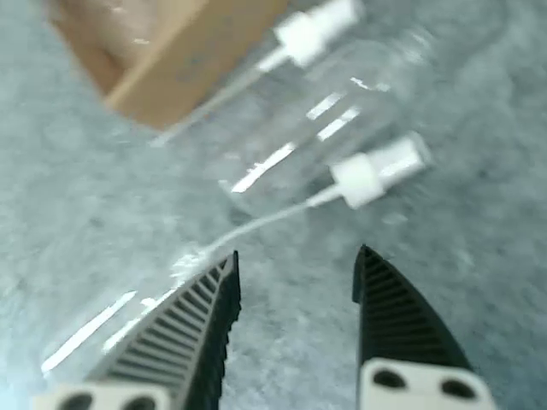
State how much farther from the camera point (50, 251) is than the uncapped bottle located at (325, 112). A rough figure will do. Looks like 5in.
How far away does point (43, 237) sit from the point where this was shot? A rough figure will do. Around 12in.
what is distance of point (55, 55) to the camera
A rough figure will do. 14in, roughly.
camera to point (336, 392) distance pls
A rough figure will do. It's 7in away.
Check: point (396, 191) nearer than 12in to camera? True or false? True.
Now find how far the uncapped bottle located at (325, 112) is from point (50, 251). A rough figure will do. I get 10in.
quick q: point (393, 243) under 5in from the cam? True or false? False.
